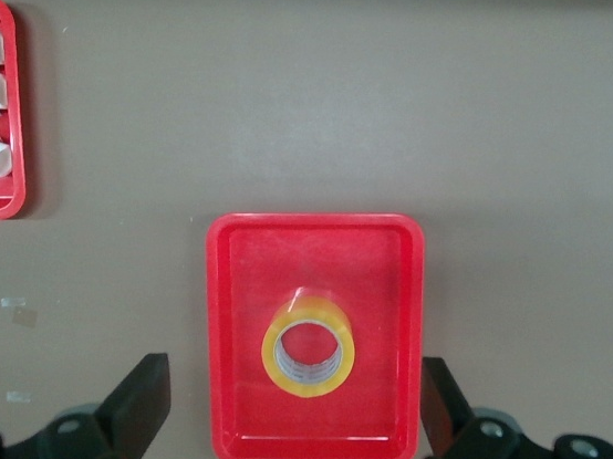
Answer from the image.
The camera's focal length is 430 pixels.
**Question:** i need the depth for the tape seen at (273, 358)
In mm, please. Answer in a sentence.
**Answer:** Along the camera's viewing axis, the tape seen at (273, 358) is 513 millimetres out.

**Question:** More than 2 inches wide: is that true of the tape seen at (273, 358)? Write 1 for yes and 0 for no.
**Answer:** 1

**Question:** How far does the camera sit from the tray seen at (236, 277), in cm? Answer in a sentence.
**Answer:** Relative to the camera, the tray seen at (236, 277) sits at a depth of 55.3 centimetres.

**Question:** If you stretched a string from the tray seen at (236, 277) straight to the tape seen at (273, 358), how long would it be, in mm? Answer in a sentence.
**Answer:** The distance of the tray seen at (236, 277) from the tape seen at (273, 358) is about 114 millimetres.

